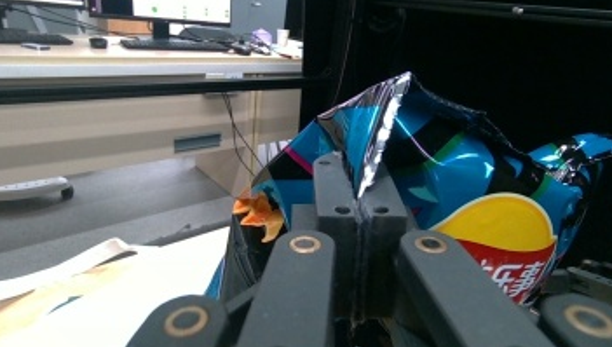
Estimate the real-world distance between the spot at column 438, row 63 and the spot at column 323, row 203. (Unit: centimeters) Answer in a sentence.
The distance from the spot at column 438, row 63 to the spot at column 323, row 203 is 137.1 centimeters.
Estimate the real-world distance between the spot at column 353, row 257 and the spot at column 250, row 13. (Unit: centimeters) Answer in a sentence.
The distance from the spot at column 353, row 257 to the spot at column 250, row 13 is 268.9 centimeters.
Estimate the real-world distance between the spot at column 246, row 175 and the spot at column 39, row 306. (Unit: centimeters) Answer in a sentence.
The distance from the spot at column 246, row 175 to the spot at column 39, row 306 is 136.9 centimeters.
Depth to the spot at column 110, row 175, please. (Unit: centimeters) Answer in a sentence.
The camera is separated from the spot at column 110, row 175 by 199.5 centimeters.
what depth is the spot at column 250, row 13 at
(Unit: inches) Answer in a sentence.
Along the camera's viewing axis, the spot at column 250, row 13 is 98.8 inches out.
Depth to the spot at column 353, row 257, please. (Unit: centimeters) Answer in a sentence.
The camera is separated from the spot at column 353, row 257 by 8.5 centimeters.
